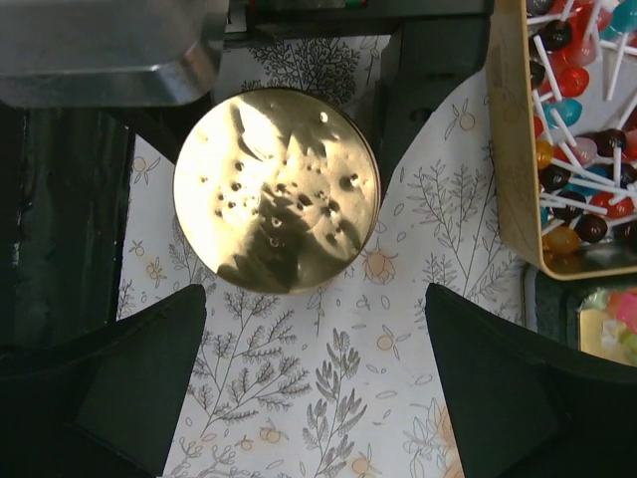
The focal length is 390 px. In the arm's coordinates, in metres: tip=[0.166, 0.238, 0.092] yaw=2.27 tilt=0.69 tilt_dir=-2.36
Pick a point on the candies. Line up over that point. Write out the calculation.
Candies: pixel (572, 90)
Going straight down, the gripper lands at: (317, 286)
Gap right in the image ≈ 0.118 m
Gap up in the image ≈ 0.084 m
Image right, in the arm's axes = (cos(yaw), sin(yaw)) = (cos(2.27), sin(2.27)) = (-0.644, 0.765)
Image up, in the arm's axes = (-sin(yaw), cos(yaw)) = (-0.765, -0.644)
Move = gap right * image right + gap up * image up = 0.118 * (-0.644, 0.765) + 0.084 * (-0.765, -0.644) = (-0.140, 0.036) m
Goal = tip + move = (0.166, 0.238) + (-0.140, 0.036) = (0.026, 0.274) m
Length of the move = sqrt((-0.140)^2 + 0.036^2) = 0.145 m
Lined up to begin with (within 0.02 m)? 0.145 >= 0.02, so no
